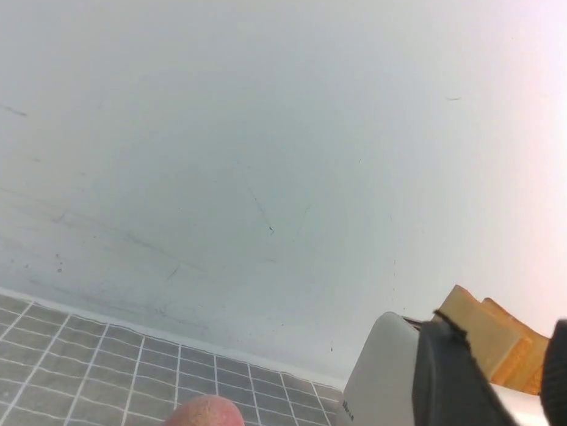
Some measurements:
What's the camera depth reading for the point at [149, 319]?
755 millimetres
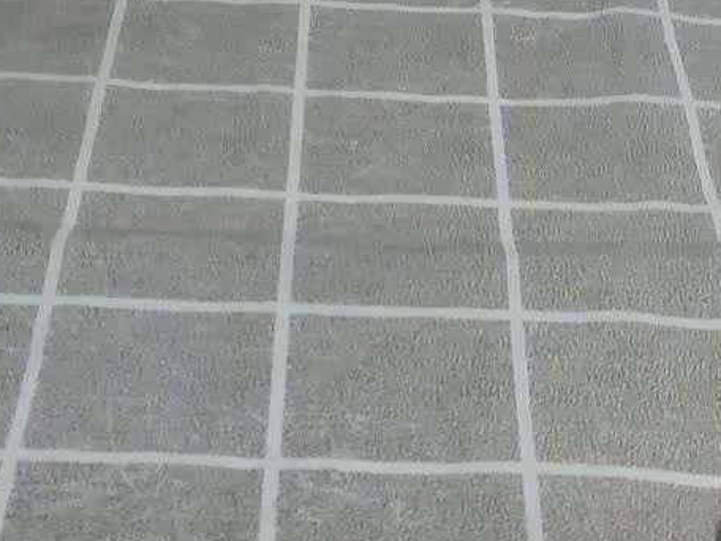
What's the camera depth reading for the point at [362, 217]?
318 millimetres
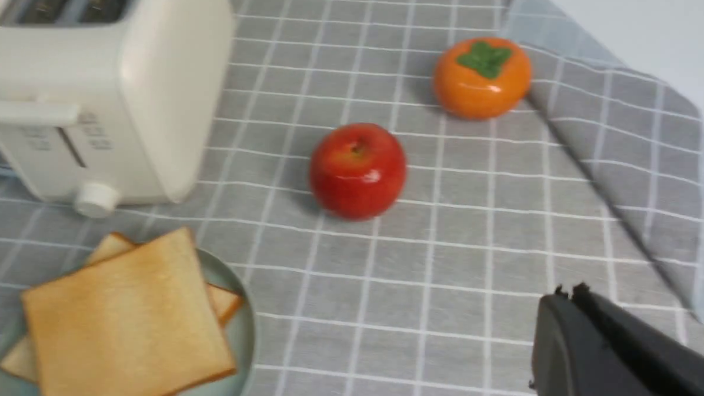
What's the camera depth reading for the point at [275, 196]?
476 millimetres
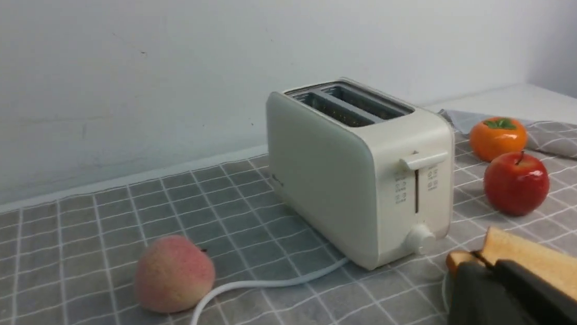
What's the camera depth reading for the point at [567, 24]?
1062 millimetres
